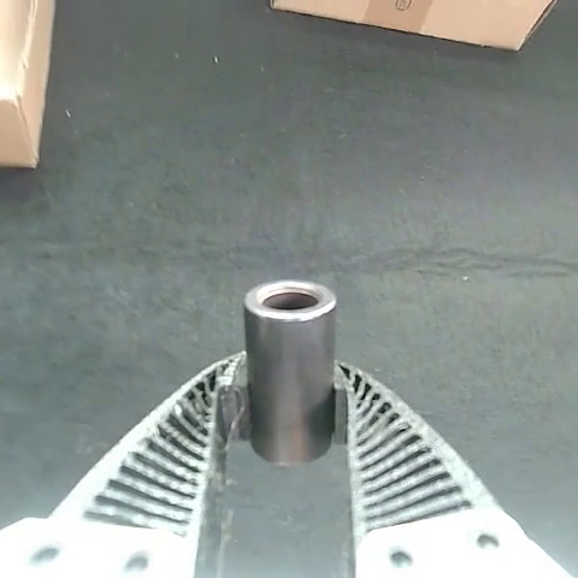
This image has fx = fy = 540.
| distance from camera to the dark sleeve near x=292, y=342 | 11 cm. |
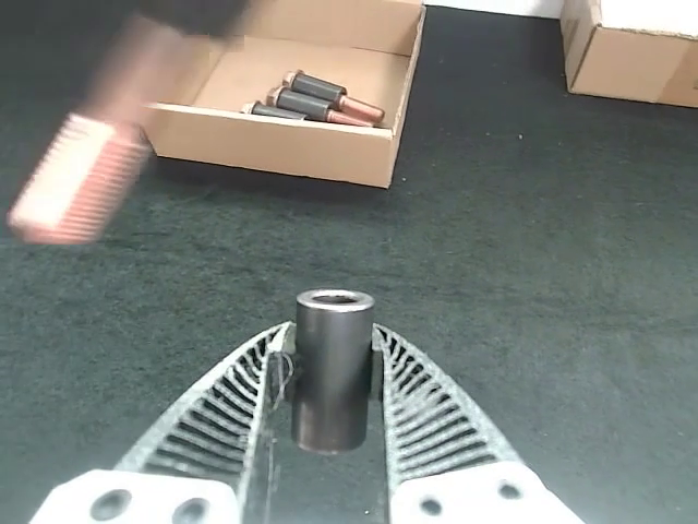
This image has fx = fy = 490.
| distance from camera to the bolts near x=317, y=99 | 34 cm. |
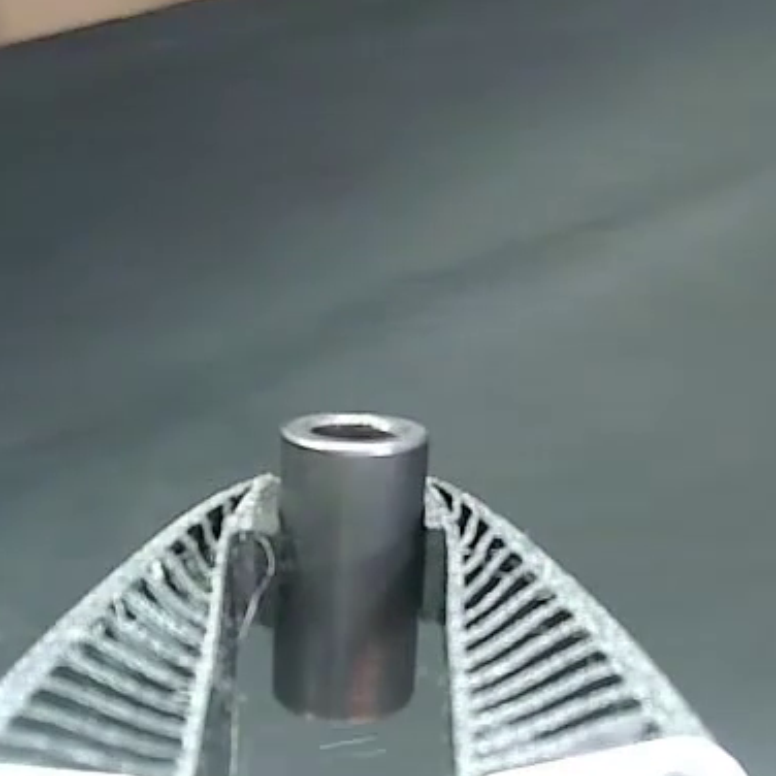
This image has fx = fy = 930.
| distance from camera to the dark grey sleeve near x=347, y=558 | 12 cm. |
